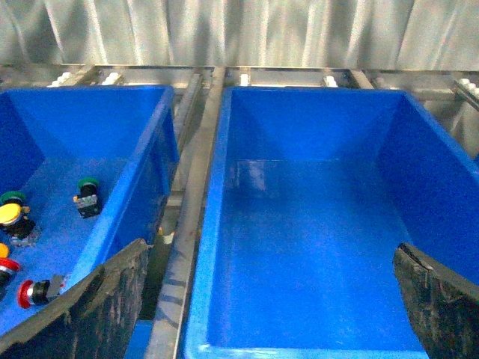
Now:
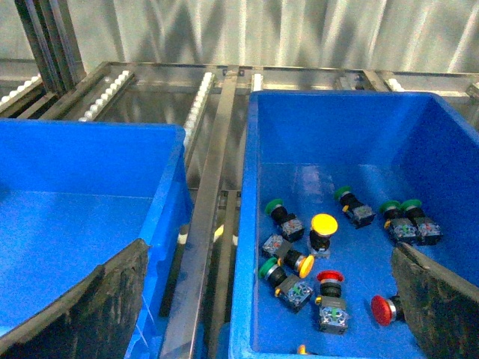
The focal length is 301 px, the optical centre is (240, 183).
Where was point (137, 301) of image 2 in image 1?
on the gripper
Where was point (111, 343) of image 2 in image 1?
on the gripper
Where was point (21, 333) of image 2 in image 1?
on the gripper
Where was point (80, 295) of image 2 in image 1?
on the gripper
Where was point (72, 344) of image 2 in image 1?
on the gripper
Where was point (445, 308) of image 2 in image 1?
on the gripper
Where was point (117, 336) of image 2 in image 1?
on the gripper
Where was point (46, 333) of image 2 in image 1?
on the gripper
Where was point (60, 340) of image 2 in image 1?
on the gripper
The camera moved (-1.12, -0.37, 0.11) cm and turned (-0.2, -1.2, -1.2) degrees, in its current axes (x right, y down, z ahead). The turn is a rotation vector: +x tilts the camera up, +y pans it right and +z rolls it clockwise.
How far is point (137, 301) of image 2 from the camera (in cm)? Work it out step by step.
In image 1: it moves with the camera, so can't triangulate
Estimated depth ≈ 9.1 cm
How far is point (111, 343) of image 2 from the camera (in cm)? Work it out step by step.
In image 1: it moves with the camera, so can't triangulate
Estimated depth ≈ 7.8 cm
